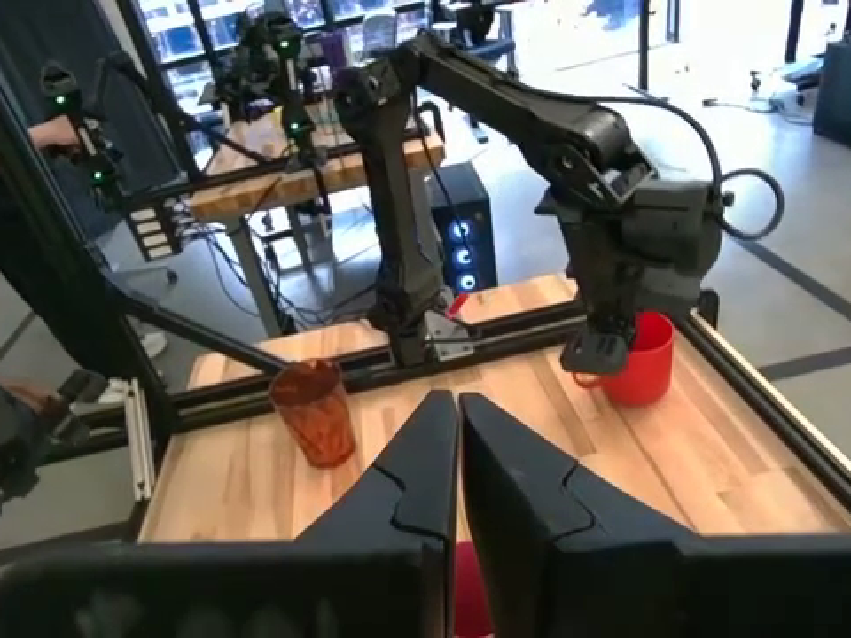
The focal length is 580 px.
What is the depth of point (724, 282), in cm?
236.6
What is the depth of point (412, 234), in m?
0.703
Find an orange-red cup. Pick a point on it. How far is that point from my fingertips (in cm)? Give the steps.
Where the fingertips would meet: pixel (469, 416), depth ≈ 10.9 cm
Orange-red cup: pixel (635, 387), depth ≈ 67.4 cm
Forward = object depth - fingertip depth = 67.4 - 10.9 = 56.5 cm
Right of the fingertips ≈ 24.9 cm
Down from the fingertips ≈ 6.3 cm
Straight-line distance = sqrt(forward^2 + right^2 + down^2) = sqrt(56.5^2 + 24.9^2 + 6.3^2) = 62.1 cm
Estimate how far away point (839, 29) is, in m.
3.945
